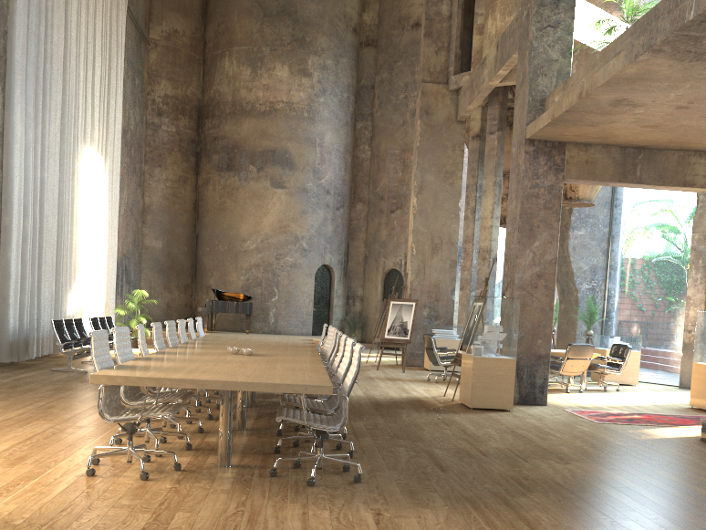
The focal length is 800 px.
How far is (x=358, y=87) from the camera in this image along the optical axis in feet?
89.7

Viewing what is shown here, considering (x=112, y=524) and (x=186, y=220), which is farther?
(x=186, y=220)

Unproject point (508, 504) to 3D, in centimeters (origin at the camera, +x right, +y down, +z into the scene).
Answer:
(107, 164, 536)

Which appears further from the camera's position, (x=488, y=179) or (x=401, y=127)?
(x=401, y=127)

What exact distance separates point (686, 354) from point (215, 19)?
690 inches

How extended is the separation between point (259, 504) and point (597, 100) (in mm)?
6708

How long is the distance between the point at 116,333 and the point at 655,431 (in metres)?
6.47

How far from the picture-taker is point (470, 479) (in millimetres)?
6115

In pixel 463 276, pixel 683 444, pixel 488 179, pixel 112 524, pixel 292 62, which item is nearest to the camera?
pixel 112 524

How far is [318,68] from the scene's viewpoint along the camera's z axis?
25563 mm

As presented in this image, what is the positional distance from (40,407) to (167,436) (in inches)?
88.9

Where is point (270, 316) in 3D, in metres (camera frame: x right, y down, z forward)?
(-2.55, 1.59, 24.80)

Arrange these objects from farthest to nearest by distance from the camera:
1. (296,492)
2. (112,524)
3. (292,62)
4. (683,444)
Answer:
(292,62)
(683,444)
(296,492)
(112,524)

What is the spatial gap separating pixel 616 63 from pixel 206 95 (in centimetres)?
1951

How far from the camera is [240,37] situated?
25.5 meters

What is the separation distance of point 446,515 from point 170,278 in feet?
70.5

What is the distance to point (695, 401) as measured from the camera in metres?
12.4

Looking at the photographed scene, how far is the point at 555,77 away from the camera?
11.9m

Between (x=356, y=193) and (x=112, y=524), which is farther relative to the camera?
(x=356, y=193)

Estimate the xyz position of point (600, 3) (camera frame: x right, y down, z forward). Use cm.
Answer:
(440, -460, 1490)

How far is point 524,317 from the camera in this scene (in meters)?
11.7

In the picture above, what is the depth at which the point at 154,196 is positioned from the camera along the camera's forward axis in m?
25.1

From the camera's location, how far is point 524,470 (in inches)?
260
